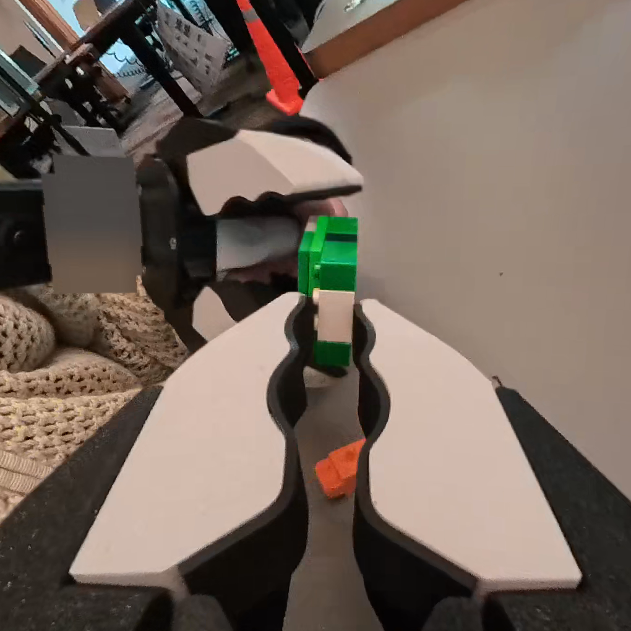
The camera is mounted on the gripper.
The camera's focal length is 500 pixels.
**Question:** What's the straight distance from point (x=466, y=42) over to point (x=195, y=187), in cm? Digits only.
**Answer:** 32.3

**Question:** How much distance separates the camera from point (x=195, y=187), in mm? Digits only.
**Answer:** 217

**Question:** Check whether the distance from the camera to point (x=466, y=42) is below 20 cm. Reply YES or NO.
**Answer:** NO

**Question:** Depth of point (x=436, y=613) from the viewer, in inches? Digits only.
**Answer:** 2.2

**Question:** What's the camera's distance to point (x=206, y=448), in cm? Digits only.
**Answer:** 8.1

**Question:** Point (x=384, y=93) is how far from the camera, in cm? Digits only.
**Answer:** 45.3

